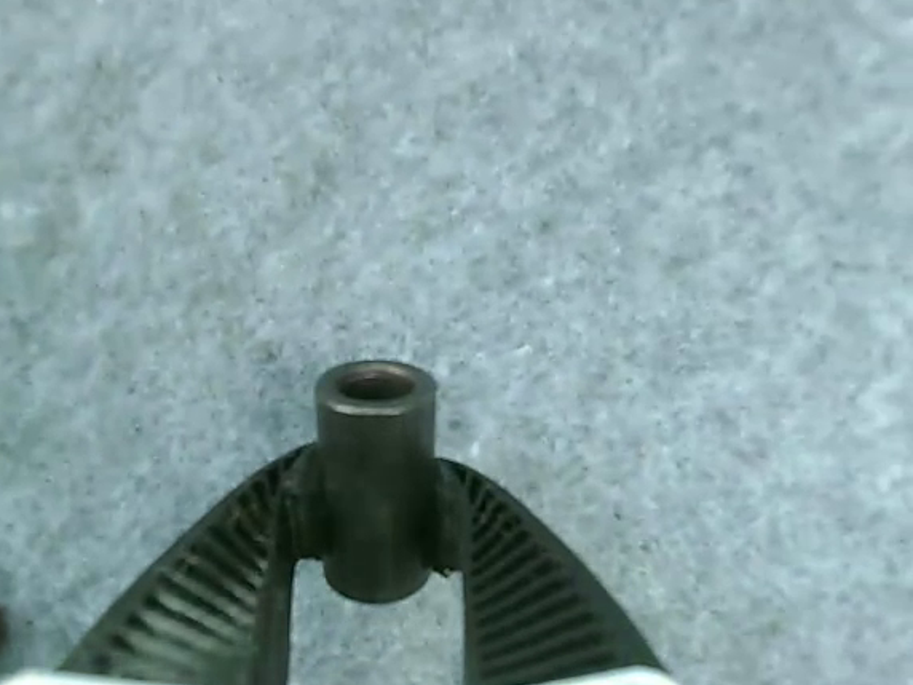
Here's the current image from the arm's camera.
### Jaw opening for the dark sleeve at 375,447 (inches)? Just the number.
0.7

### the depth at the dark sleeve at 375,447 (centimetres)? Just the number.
10.4

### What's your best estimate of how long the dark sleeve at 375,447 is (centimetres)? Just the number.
3.9

